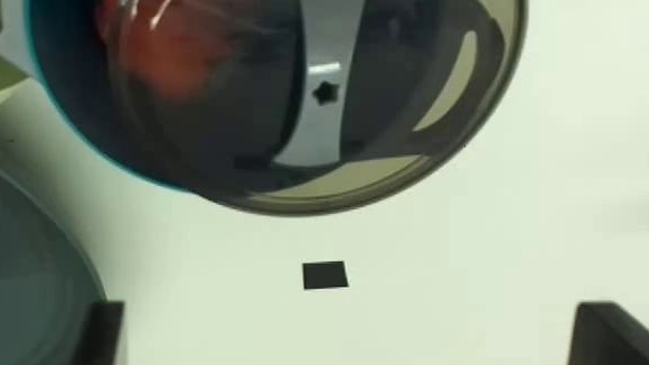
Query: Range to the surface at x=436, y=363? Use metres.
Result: 0.449
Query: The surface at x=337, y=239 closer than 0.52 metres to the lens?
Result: yes
